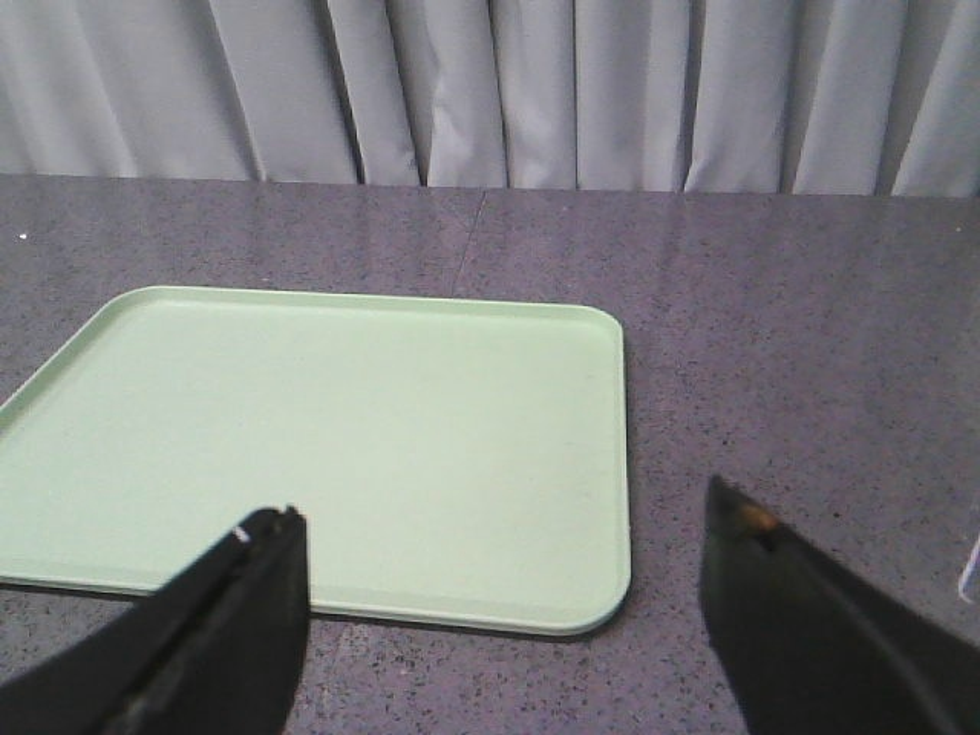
> What lateral offset do the fingertips have to make up to be aligned with the tray seen at column 444, row 437?
Options: 1.1 inches right | 1.1 inches left
1.1 inches left
> depth from camera for the tray seen at column 444, row 437
Options: 17.2 inches | 62.9 inches | 32.9 inches
17.2 inches
